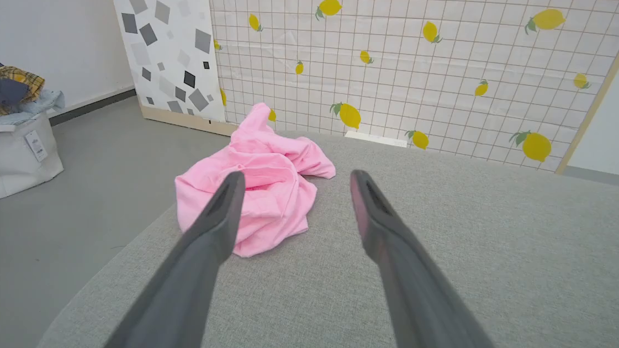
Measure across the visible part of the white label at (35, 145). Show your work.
Physical size ~ 10.3 cm
Opposite edges: (29, 132), (42, 159)
Size in the image = sqrt((42 - 29)**2 + (159 - 132)**2) = 30 px
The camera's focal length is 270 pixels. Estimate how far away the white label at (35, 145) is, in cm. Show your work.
Distance = focal length * physical size / size in the image = 270 * 10.3 / 30 = 92.7 cm
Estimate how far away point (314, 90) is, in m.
0.999
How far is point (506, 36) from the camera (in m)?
0.704
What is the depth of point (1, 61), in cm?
113.8
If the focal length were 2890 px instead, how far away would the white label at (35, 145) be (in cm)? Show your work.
Distance = focal length * physical size / size in the image = 2890 * 10.3 / 30 = 992.2 cm
